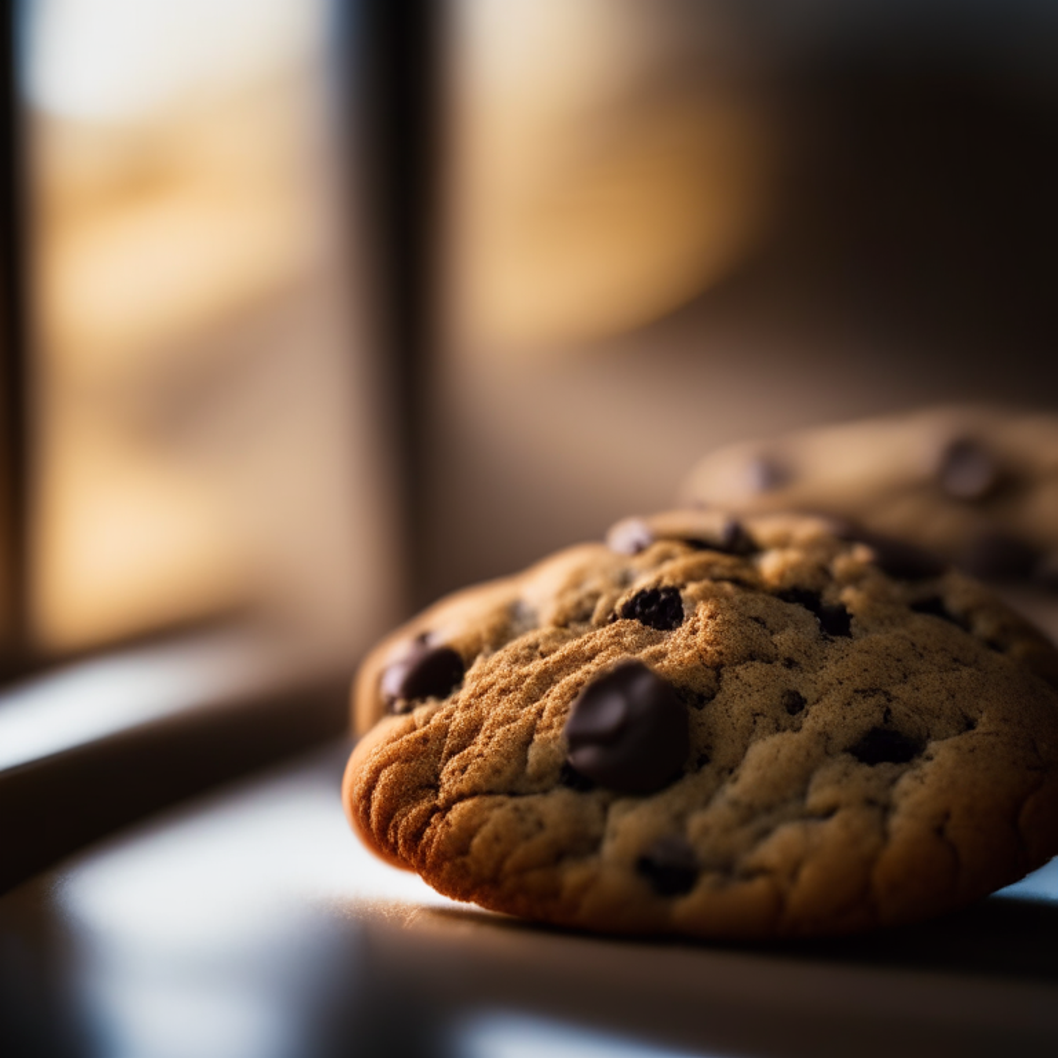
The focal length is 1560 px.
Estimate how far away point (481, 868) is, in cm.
14.7
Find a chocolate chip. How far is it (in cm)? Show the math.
Position in the image: (628, 730)
Opposite edges: (617, 667), (639, 792)
Apparent size = √((639 - 617)² + (792 - 667)²) = 127 px
True size ≈ 1.2 cm
Distance = focal length · true size / apparent size = 1560 · 1.2 / 127 = 14.7 cm
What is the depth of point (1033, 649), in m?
0.166
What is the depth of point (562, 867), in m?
0.144
